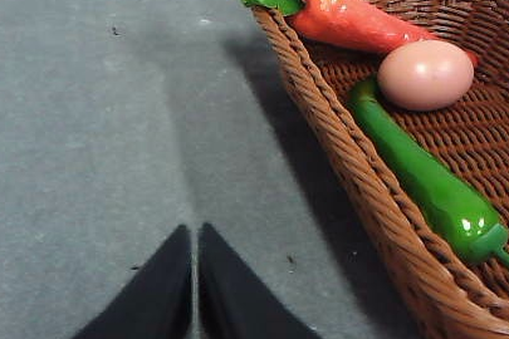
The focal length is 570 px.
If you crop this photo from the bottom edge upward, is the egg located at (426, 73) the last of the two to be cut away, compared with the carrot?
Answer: no
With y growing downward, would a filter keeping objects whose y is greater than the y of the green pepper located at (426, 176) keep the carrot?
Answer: no
